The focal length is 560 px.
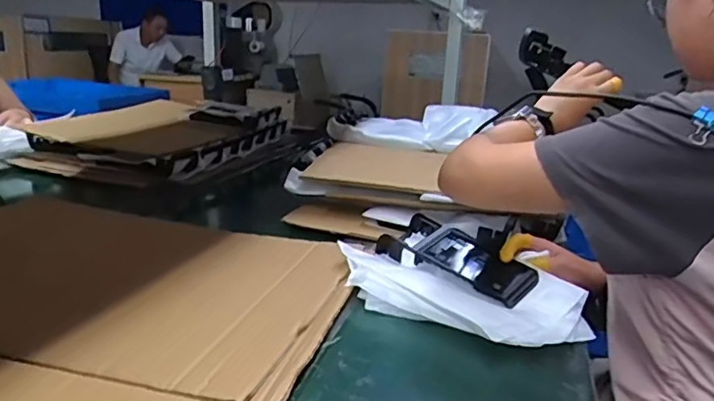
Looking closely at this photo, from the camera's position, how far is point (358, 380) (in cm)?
52.0

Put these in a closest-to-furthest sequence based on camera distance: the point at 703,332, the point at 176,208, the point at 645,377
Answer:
the point at 703,332, the point at 645,377, the point at 176,208

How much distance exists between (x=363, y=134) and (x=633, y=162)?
762 millimetres

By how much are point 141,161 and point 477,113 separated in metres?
0.785

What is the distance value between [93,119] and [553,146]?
1.286 m

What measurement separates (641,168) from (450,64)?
1342 mm

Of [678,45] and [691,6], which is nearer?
[691,6]

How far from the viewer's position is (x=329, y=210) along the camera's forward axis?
3.215ft

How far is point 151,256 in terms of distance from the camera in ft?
2.575

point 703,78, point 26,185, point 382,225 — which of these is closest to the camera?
point 703,78

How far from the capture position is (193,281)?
0.790m

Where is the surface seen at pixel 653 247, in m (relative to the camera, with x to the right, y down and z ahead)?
(0.290, 0.046, 0.547)

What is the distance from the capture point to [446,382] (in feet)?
1.806

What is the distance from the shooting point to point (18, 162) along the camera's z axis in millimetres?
1241

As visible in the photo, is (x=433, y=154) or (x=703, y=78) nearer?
(x=703, y=78)

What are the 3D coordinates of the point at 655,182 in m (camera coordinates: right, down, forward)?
(0.279, -0.017, 0.524)

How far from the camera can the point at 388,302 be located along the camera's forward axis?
64.8 cm

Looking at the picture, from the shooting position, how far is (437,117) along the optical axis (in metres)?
1.393

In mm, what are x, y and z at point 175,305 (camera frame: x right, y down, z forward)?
(-253, 146, 779)

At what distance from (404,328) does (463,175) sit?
18.6cm

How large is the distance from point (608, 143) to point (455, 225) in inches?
15.48

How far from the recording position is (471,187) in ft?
2.130

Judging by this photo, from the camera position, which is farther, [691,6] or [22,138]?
[22,138]
